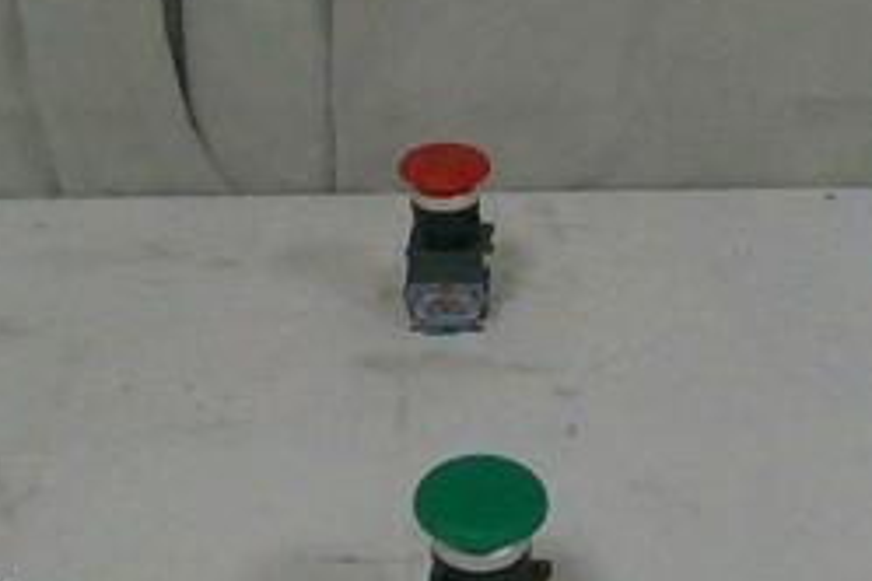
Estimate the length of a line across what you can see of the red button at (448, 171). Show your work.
True size ≈ 3.6 cm
Opposite edges: (400, 171), (488, 171)
Apparent size = 488 − 400 = 88 px
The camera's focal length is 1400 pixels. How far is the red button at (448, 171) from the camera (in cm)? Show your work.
Depth = focal length × true size / apparent size = 1400 × 3.6 / 88 = 57.3 cm
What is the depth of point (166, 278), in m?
0.66
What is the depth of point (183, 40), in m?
0.66
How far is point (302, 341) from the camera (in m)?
0.61
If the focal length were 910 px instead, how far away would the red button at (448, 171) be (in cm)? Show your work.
Depth = focal length × true size / apparent size = 910 × 3.6 / 88 = 37.2 cm
